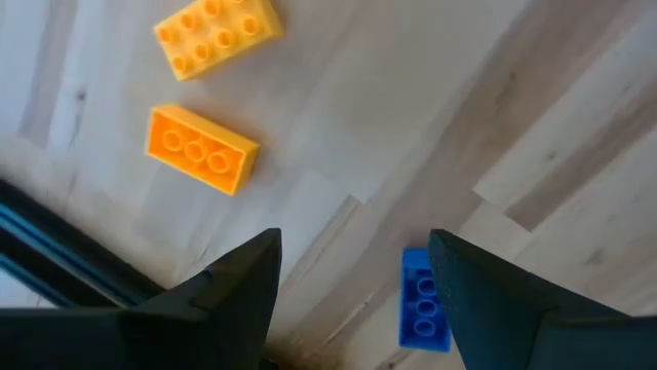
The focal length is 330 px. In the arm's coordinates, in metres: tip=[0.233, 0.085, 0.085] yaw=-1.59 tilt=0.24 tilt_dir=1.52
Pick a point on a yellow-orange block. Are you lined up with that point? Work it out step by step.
Yellow-orange block: pixel (192, 144)
Going straight down, the gripper lands at: (387, 164)
Gap right in the image: about -0.116 m
Gap up in the image: about 0.012 m
Image right, in the arm's axes = (cos(yaw), sin(yaw)) = (cos(-1.59), sin(-1.59)) = (-0.019, -1.000)
Image up, in the arm's axes = (-sin(yaw), cos(yaw)) = (1.000, -0.019)
Move = gap right * image right + gap up * image up = -0.116 * (-0.019, -1.000) + 0.012 * (1.000, -0.019) = (0.014, 0.116) m
Target = tip + move = (0.233, 0.085) + (0.014, 0.116) = (0.247, 0.201) m
Length of the move = sqrt(0.014^2 + 0.116^2) = 0.117 m
Lined up (within 0.02 m)? 0.117 >= 0.02, so no
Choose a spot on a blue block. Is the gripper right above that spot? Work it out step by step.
Blue block: pixel (425, 334)
Going straight down, the gripper lands at: (387, 164)
Gap right in the image: about 0.032 m
Gap up in the image: about -0.106 m
Image right, in the arm's axes = (cos(yaw), sin(yaw)) = (cos(-1.59), sin(-1.59)) = (-0.019, -1.000)
Image up, in the arm's axes = (-sin(yaw), cos(yaw)) = (1.000, -0.019)
Move = gap right * image right + gap up * image up = 0.032 * (-0.019, -1.000) + (-0.106) * (1.000, -0.019) = (-0.107, -0.030) m
Target = tip + move = (0.233, 0.085) + (-0.107, -0.030) = (0.126, 0.055) m
Length of the move = sqrt((-0.107)^2 + (-0.030)^2) = 0.111 m
Lined up (within 0.02 m)? 0.111 >= 0.02, so no
